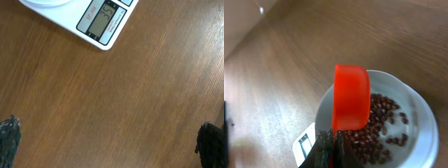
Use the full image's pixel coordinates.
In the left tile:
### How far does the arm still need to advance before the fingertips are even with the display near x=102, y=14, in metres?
It's 0.232m.

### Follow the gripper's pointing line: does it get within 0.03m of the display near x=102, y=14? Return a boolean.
true

